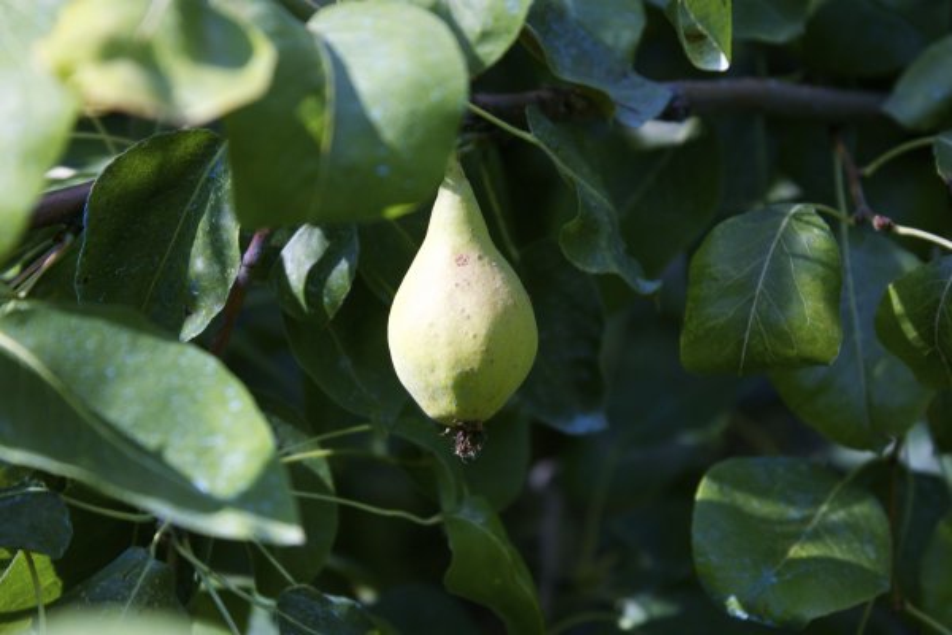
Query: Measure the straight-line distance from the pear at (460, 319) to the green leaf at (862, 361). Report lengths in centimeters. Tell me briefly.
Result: Around 17.4 cm, point to point.
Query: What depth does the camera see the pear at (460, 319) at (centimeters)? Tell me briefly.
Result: 52.9 cm or so.
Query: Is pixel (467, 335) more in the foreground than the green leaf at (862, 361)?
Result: yes
